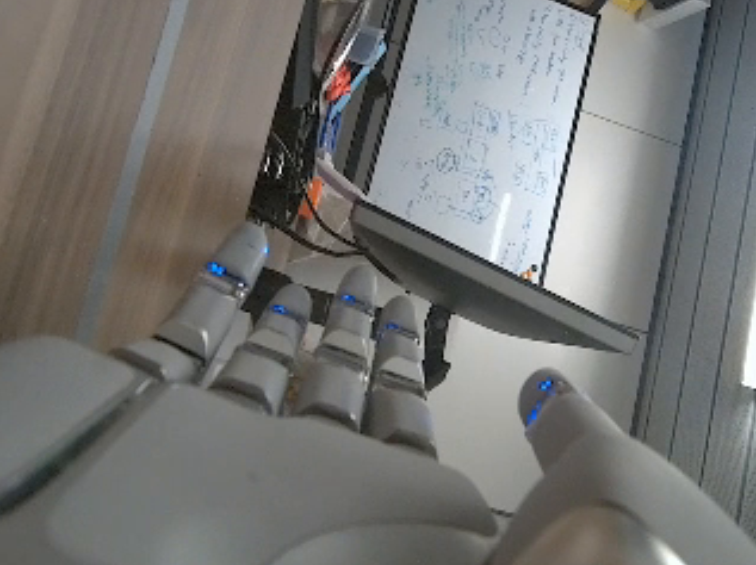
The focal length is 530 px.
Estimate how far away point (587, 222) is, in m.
2.438
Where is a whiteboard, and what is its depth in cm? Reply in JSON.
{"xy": [471, 165], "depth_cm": 209.6}
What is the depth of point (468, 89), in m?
2.090
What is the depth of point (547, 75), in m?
2.132
